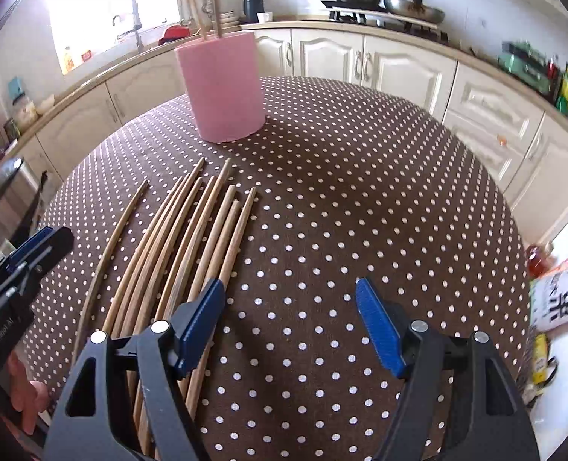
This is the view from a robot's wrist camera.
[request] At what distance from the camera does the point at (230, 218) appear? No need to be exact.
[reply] approximately 6in
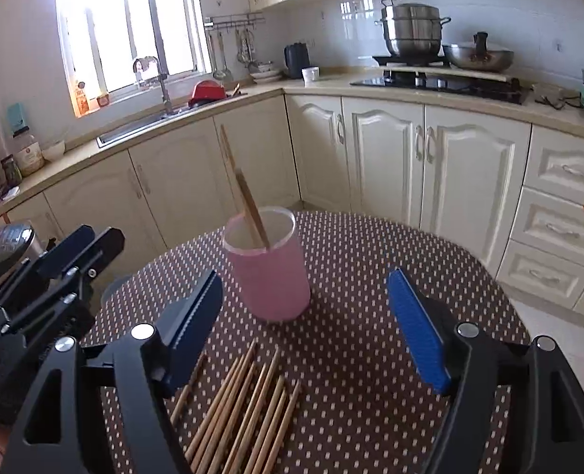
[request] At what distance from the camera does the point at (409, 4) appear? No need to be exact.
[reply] approximately 34in
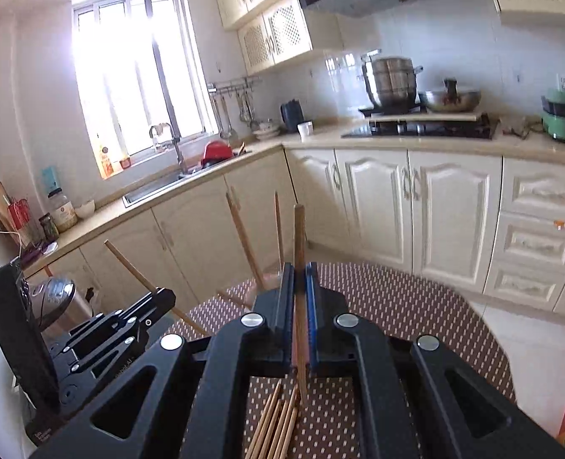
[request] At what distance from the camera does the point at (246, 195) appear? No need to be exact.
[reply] approximately 58in
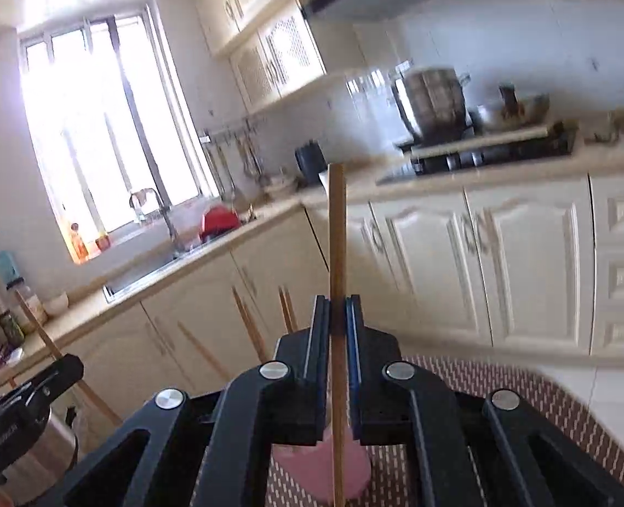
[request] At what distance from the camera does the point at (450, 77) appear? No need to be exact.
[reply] approximately 42in
